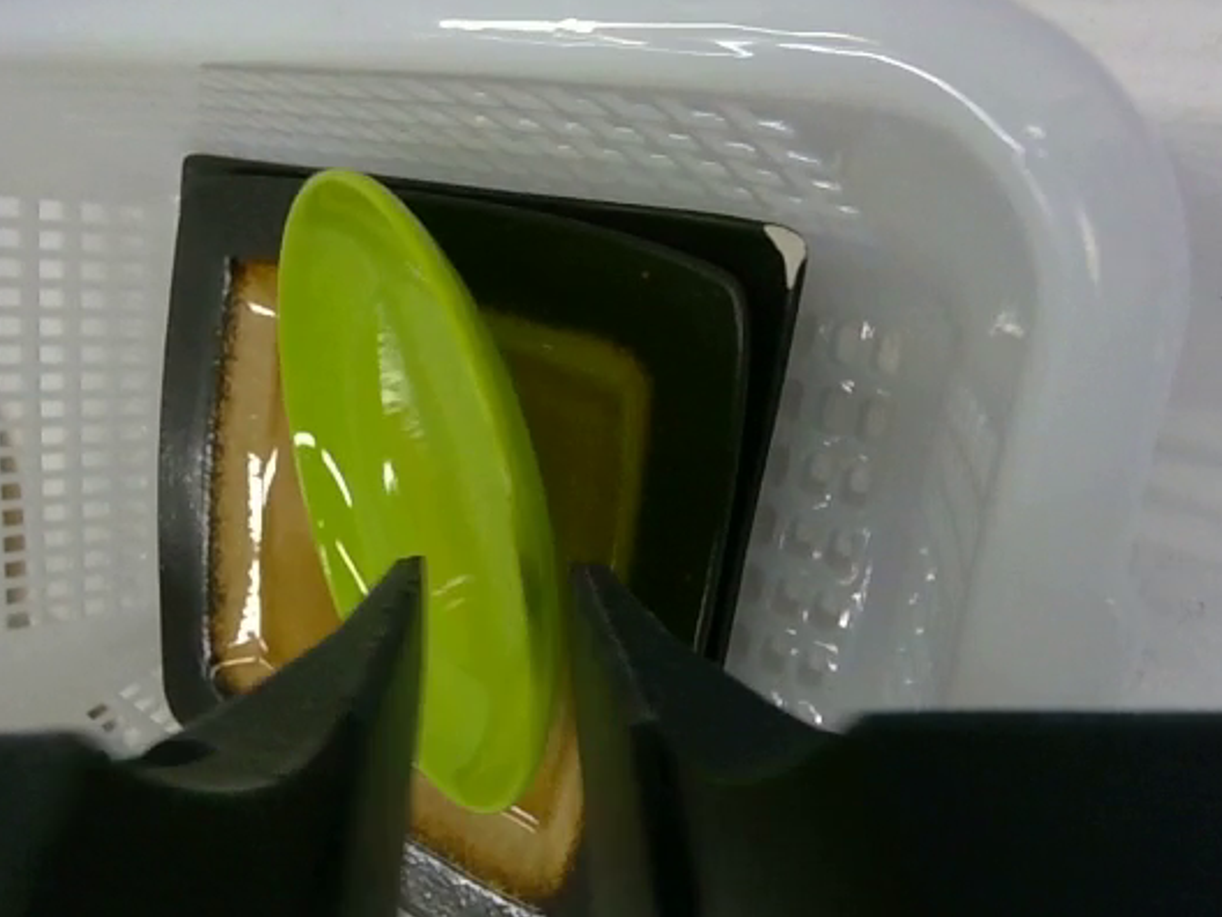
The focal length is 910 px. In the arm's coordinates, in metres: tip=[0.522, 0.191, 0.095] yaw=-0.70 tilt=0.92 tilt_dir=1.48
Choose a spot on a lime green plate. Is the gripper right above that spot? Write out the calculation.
Lime green plate: pixel (413, 480)
Spot straight below the gripper: (542, 565)
Gap right in the picture ≈ -0.035 m
Gap up in the picture ≈ 0.011 m
Picture right, in the arm's axes = (cos(yaw), sin(yaw)) = (cos(-0.70), sin(-0.70)) = (0.765, -0.644)
Picture up, in the arm's axes = (-sin(yaw), cos(yaw)) = (0.644, 0.765)
Move = gap right × picture right + gap up × picture up = -0.035 × (0.765, -0.644) + 0.011 × (0.644, 0.765) = (-0.020, 0.031) m
Target = tip + move = (0.522, 0.191) + (-0.020, 0.031) = (0.502, 0.222) m
Length of the move = √((-0.020)² + 0.031²) = 0.037 m
Lined up (within 0.02 m)? 0.037 ≥ 0.02, so no
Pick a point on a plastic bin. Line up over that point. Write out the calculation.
Plastic bin: pixel (1047, 184)
Spot straight below the gripper: (542, 565)
Gap right in the picture ≈ 0.074 m
Gap up in the picture ≈ 0.057 m
Picture right, in the arm's axes = (cos(yaw), sin(yaw)) = (cos(-0.70), sin(-0.70)) = (0.765, -0.644)
Picture up, in the arm's axes = (-sin(yaw), cos(yaw)) = (0.644, 0.765)
Move = gap right × picture right + gap up × picture up = 0.074 × (0.765, -0.644) + 0.057 × (0.644, 0.765) = (0.093, -0.004) m
Target = tip + move = (0.522, 0.191) + (0.093, -0.004) = (0.615, 0.187) m
Length of the move = √(0.093² + (-0.004)²) = 0.093 m
Lined up already (within 0.02 m)? 0.093 ≥ 0.02, so no
